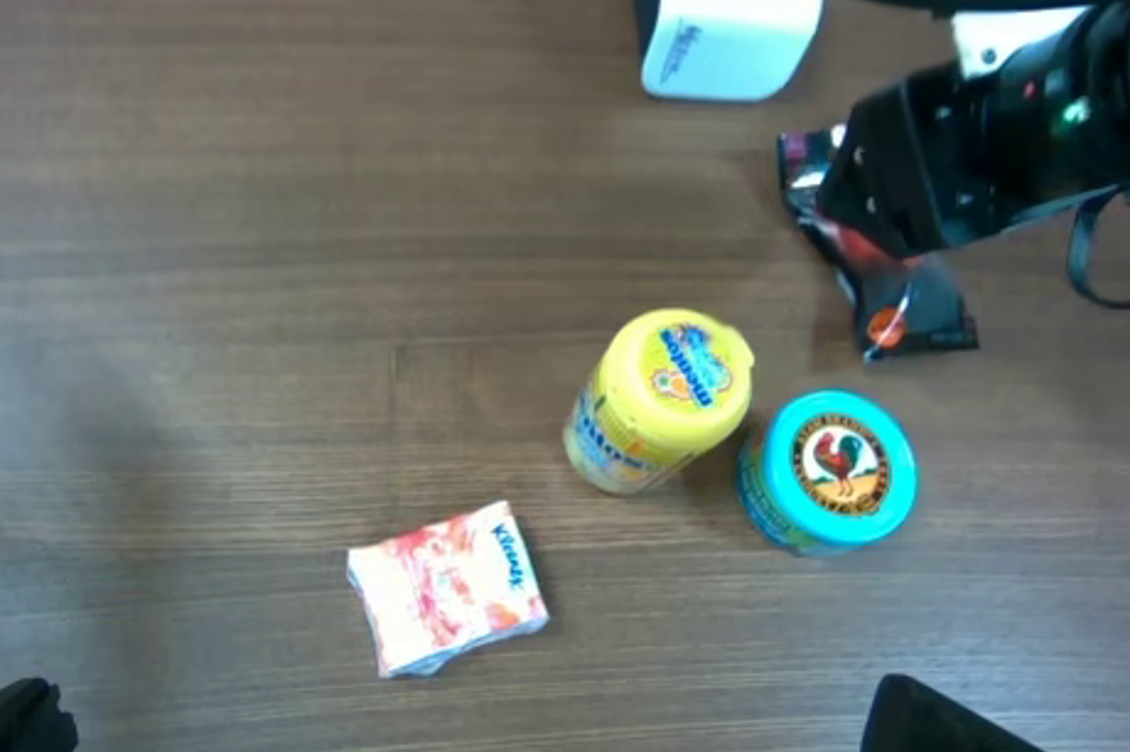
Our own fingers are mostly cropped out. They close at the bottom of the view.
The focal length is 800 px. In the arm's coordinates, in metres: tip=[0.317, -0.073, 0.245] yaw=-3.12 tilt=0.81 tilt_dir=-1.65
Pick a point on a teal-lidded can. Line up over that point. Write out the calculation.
Teal-lidded can: at (829, 477)
Where the gripper would land: (397, 723)
Offset right in the image ~ 0.188 m
Offset up in the image ~ 0.105 m
Image right, in the arm's axes = (cos(yaw), sin(yaw)) = (cos(-3.12), sin(-3.12)) = (-1.000, -0.022)
Image up, in the arm's axes = (-sin(yaw), cos(yaw)) = (0.022, -1.000)
Move = offset right * image right + offset up * image up = 0.188 * (-1.000, -0.022) + 0.105 * (0.022, -1.000) = (-0.186, -0.109) m
Goal = tip + move = (0.317, -0.073) + (-0.186, -0.109) = (0.131, -0.182) m
Distance to move = sqrt((-0.186)**2 + (-0.109)**2) = 0.216 m
Lined up to begin with (within 0.02 m)? 0.216 >= 0.02, so no
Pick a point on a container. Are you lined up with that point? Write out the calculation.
Container: at (666, 396)
Where the gripper would land: (397, 723)
Offset right in the image ~ 0.091 m
Offset up in the image ~ 0.114 m
Image right, in the arm's axes = (cos(yaw), sin(yaw)) = (cos(-3.12), sin(-3.12)) = (-1.000, -0.022)
Image up, in the arm's axes = (-sin(yaw), cos(yaw)) = (0.022, -1.000)
Move = offset right * image right + offset up * image up = 0.091 * (-1.000, -0.022) + 0.114 * (0.022, -1.000) = (-0.088, -0.116) m
Goal = tip + move = (0.317, -0.073) + (-0.088, -0.116) = (0.229, -0.189) m
Distance to move = sqrt((-0.088)**2 + (-0.116)**2) = 0.146 m
Lined up (within 0.02 m)? 0.146 >= 0.02, so no
